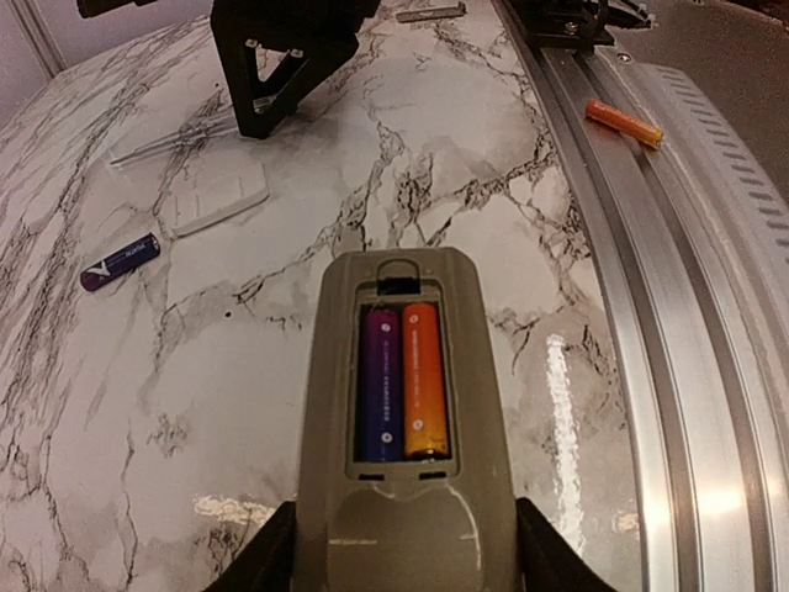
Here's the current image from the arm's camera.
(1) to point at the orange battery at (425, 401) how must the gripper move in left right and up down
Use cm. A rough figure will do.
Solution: That's 0 centimeters right and 3 centimeters up.
